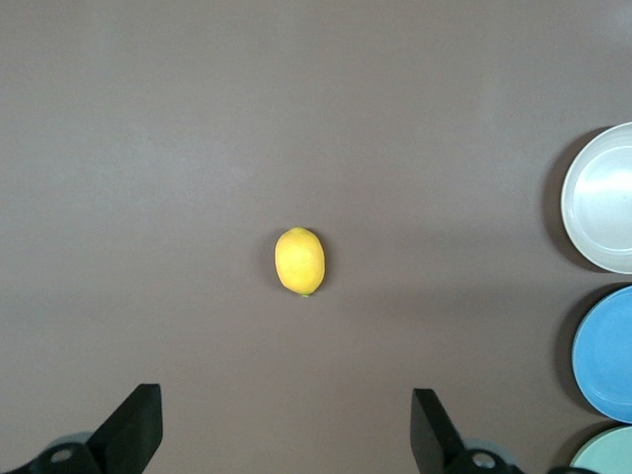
What's the z-distance of the lemon at (x=301, y=261) from the camera?
Answer:
521 mm.
distance the lemon at (x=301, y=261) and the point at (x=278, y=217)
Answer:
85 mm.
Along the viewing direction, how far away is the point at (x=278, y=217)?
Answer:
576 mm.
Work out how far the point at (x=348, y=316) is from the camera's viewpoint.
Answer:
587 mm.
At what distance from the camera does the point at (x=556, y=396) appear?
Answer:
597 mm.
the point at (x=259, y=246) further than 1000 mm from cam
Answer:
No.
How far back from the lens is the point at (x=112, y=88)?
Answer:
561 mm.
Does the point at (x=527, y=247) lie beyond 1200 mm of the camera?
Answer:
No.
